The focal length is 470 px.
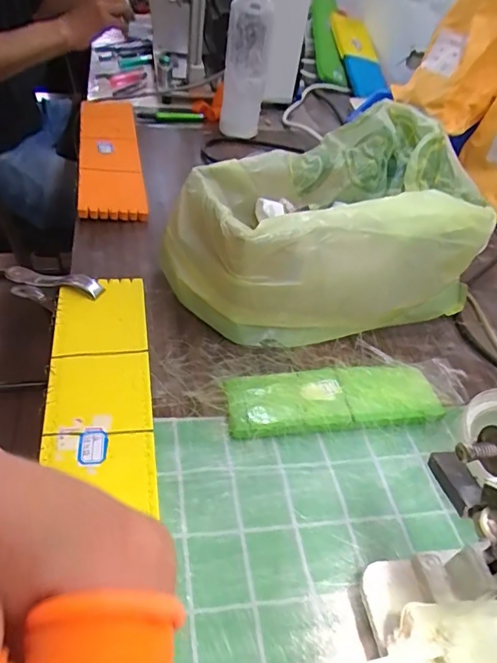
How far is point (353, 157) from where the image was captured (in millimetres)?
532

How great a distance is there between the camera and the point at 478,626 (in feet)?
0.880

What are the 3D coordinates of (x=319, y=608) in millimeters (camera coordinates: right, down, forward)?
(44, 172, 285)

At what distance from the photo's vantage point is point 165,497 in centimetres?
32.7

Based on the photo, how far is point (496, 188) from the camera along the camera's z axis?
0.682 meters

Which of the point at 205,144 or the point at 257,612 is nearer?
the point at 257,612

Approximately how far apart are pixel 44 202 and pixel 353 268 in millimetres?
726

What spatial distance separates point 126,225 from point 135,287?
0.142m

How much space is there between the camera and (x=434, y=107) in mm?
693

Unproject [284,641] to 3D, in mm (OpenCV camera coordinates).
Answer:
(22, 184, 269)

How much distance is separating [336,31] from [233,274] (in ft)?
3.305

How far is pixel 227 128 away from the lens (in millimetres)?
799

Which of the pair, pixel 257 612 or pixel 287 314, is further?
pixel 287 314

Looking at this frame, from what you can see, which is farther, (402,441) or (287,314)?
(287,314)

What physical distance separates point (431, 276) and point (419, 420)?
0.139 meters

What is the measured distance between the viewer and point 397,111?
1.778 feet

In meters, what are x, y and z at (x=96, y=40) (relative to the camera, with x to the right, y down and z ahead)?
(-0.296, -0.562, 0.951)

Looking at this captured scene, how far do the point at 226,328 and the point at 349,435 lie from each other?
0.147 m

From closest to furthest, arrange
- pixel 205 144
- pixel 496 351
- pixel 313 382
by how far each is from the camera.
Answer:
1. pixel 313 382
2. pixel 496 351
3. pixel 205 144

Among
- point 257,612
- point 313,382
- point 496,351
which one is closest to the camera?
point 257,612

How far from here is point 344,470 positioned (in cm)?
36.2

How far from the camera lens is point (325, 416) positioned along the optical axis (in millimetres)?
383

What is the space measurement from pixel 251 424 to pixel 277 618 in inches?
5.31
